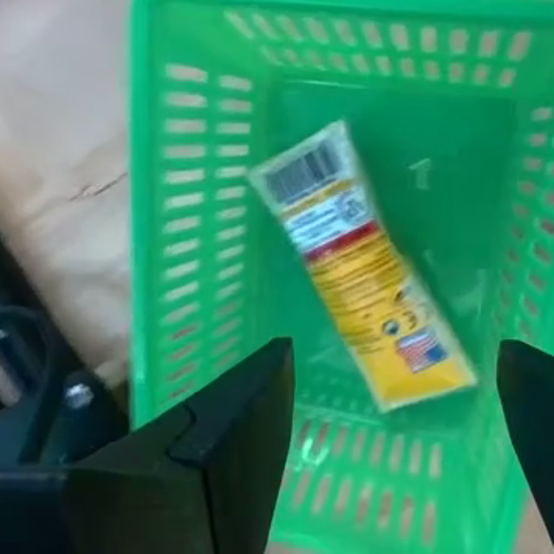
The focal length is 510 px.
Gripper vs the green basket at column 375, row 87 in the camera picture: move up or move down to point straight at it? up
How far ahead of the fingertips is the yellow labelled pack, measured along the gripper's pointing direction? 5.3 cm
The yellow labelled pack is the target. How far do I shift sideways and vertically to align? left 0.6 cm; up 0.5 cm
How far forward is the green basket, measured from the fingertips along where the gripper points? 7.9 cm
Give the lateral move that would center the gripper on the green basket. left 0.1 cm
